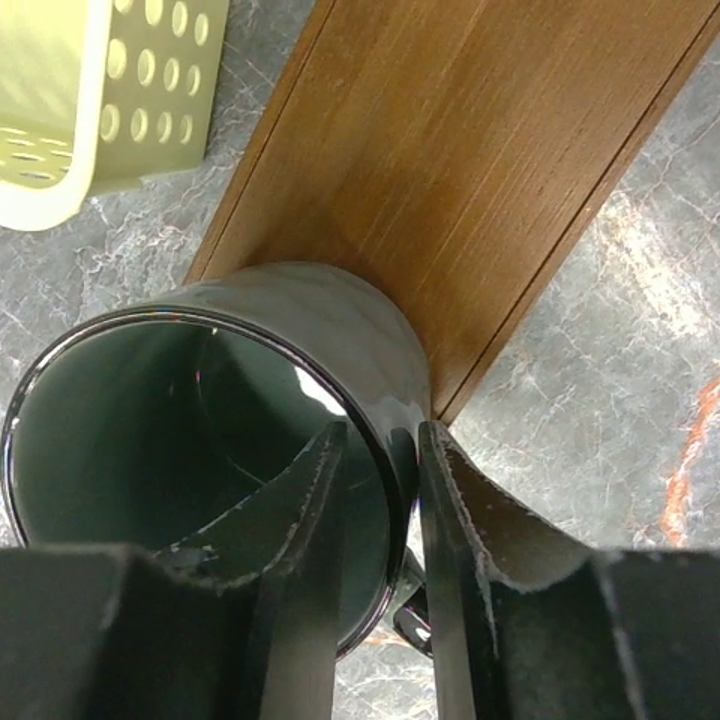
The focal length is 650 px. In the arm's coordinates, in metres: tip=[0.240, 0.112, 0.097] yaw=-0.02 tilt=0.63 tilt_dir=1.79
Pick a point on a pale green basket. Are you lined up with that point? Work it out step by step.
Pale green basket: pixel (29, 104)
Spot straight below the gripper: (382, 434)
Error right in the image: about -0.144 m
Error up in the image: about 0.083 m
Image right, in the arm's axes = (cos(yaw), sin(yaw)) = (cos(-0.02), sin(-0.02)) = (1.000, -0.020)
Image up, in the arm's axes = (-sin(yaw), cos(yaw)) = (0.020, 1.000)
Move = error right * image right + error up * image up = -0.144 * (1.000, -0.020) + 0.083 * (0.020, 1.000) = (-0.142, 0.086) m
Goal = tip + move = (0.240, 0.112) + (-0.142, 0.086) = (0.098, 0.198) m
Distance to move = sqrt((-0.142)^2 + 0.086^2) = 0.166 m
Lined up (within 0.02 m)? 0.166 >= 0.02, so no
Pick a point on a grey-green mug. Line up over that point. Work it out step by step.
Grey-green mug: pixel (179, 396)
Spot straight below the gripper: (382, 434)
Error right in the image: about -0.074 m
Error up in the image: about -0.009 m (as if seen from straight overhead; perspective puts the point's pixel above the landing spot)
Image right, in the arm's axes = (cos(yaw), sin(yaw)) = (cos(-0.02), sin(-0.02)) = (1.000, -0.020)
Image up, in the arm's axes = (-sin(yaw), cos(yaw)) = (0.020, 1.000)
Move = error right * image right + error up * image up = -0.074 * (1.000, -0.020) + (-0.009) * (0.020, 1.000) = (-0.074, -0.008) m
Goal = tip + move = (0.240, 0.112) + (-0.074, -0.008) = (0.166, 0.104) m
Distance to move = sqrt((-0.074)^2 + (-0.008)^2) = 0.074 m
Lined up to begin with (within 0.02 m)? 0.074 >= 0.02, so no
